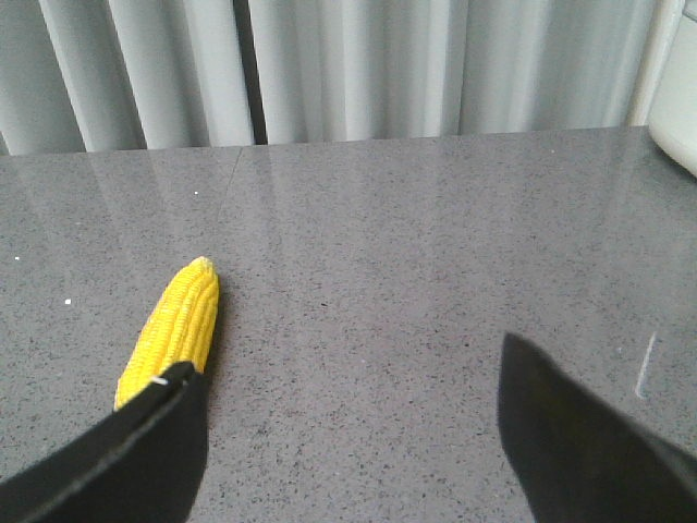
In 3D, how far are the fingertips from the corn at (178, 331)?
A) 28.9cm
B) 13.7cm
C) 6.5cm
A)
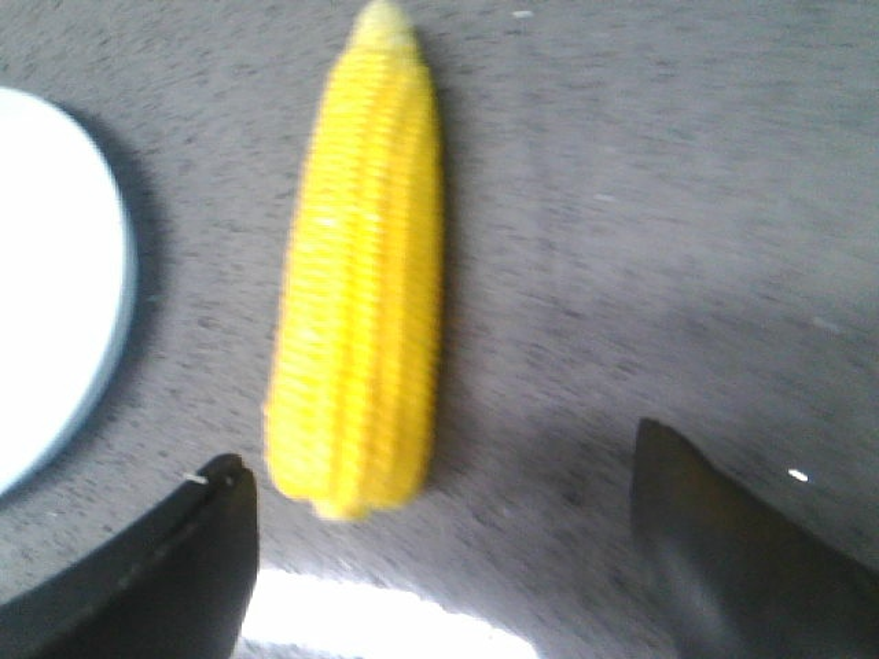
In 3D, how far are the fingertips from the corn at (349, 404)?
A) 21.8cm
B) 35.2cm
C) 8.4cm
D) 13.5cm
C)
